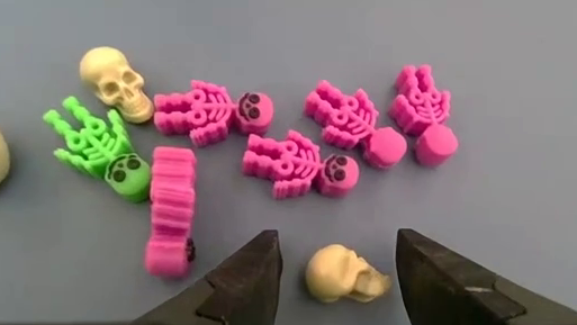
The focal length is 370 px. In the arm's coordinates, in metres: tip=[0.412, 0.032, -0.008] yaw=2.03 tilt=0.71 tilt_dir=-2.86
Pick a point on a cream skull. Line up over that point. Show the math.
Cream skull: pixel (344, 274)
Spot straight below the gripper: (335, 253)
Offset right in the image ≈ 0.000 m
Offset up in the image ≈ -0.008 m
Image right, in the arm's axes = (cos(yaw), sin(yaw)) = (cos(2.03), sin(2.03)) = (-0.443, 0.896)
Image up, in the arm's axes = (-sin(yaw), cos(yaw)) = (-0.896, -0.443)
Move = offset right × image right + offset up × image up = 0.000 × (-0.443, 0.896) + (-0.008) × (-0.896, -0.443) = (0.007, 0.004) m
New position = tip + move = (0.412, 0.032) + (0.007, 0.004) = (0.419, 0.036) m
Length of the move = √(0.007² + 0.004²) = 0.008 m
Already lined up (within 0.02 m)? 0.008 < 0.02, so yes
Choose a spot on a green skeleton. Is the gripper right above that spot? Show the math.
Green skeleton: pixel (100, 146)
Spot straight below the gripper: (335, 253)
Offset right in the image ≈ -0.066 m
Offset up in the image ≈ 0.024 m
Image right, in the arm's axes = (cos(yaw), sin(yaw)) = (cos(2.03), sin(2.03)) = (-0.443, 0.896)
Image up, in the arm's axes = (-sin(yaw), cos(yaw)) = (-0.896, -0.443)
Move = offset right × image right + offset up × image up = -0.066 × (-0.443, 0.896) + 0.024 × (-0.896, -0.443) = (0.008, -0.070) m
New position = tip + move = (0.412, 0.032) + (0.008, -0.070) = (0.420, -0.038) m
Length of the move = √(0.008² + (-0.070)²) = 0.070 m
Lined up (within 0.02 m)? 0.070 ≥ 0.02, so no
